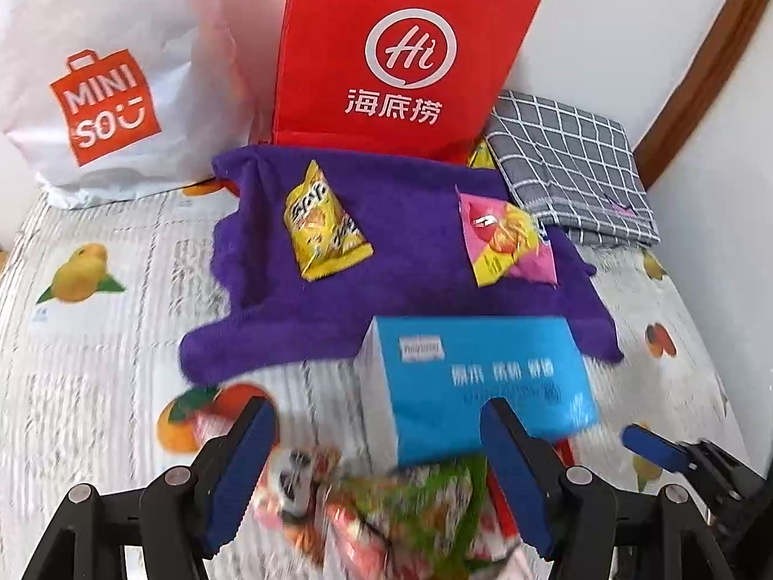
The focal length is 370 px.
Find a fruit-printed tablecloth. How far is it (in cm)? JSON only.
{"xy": [87, 371], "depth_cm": 19.5}
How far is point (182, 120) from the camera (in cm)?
24.1
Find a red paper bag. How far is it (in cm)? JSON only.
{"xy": [401, 34], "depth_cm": 24.9}
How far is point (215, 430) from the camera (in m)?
0.198
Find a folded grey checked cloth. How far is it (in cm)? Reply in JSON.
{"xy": [568, 170], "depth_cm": 41.7}
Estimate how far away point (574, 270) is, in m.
0.338
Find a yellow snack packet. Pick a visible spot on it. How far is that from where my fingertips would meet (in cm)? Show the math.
Where the fingertips would meet: pixel (376, 403), depth ≈ 13.1 cm
Yellow snack packet: pixel (324, 223), depth ≈ 26.9 cm
Ahead = object depth - fingertip depth = 26.9 - 13.1 = 13.8 cm
Right of the fingertips ≈ -3.9 cm
Down from the fingertips ≈ -9.9 cm
Total distance = sqrt(ahead^2 + right^2 + down^2) = sqrt(13.8^2 + (-3.9)^2 + (-9.9)^2) = 17.4 cm
